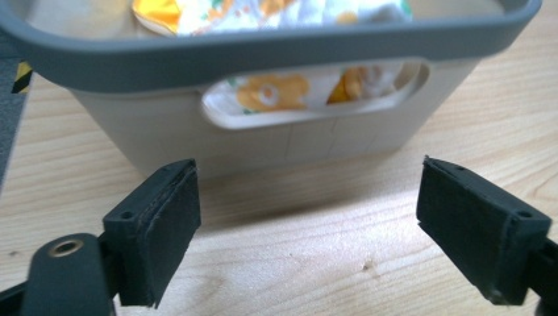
Query: How far does the camera sit from the cloth at (x=290, y=92) (cm)? No need to be exact. Say it as you would aloud.
Result: Eleven centimetres
Query: How far does the camera sit from the spot at (x=352, y=49) (cm)? No need to be exact. Say it as you would aloud.
Result: Nine centimetres
Query: How far does the camera sit from the bin at (x=275, y=50) (cm)? No need to be exact. Say it as you would aloud.
Result: Eight centimetres
Query: How far does the camera sit from the spot at (x=228, y=292) (cm)? No need to be exact. Say it as you would aloud.
Result: Thirteen centimetres
Query: How far does the camera sit from the spot at (x=429, y=207) (cm)? No need to be exact. Say it as you would aloud.
Result: Nine centimetres
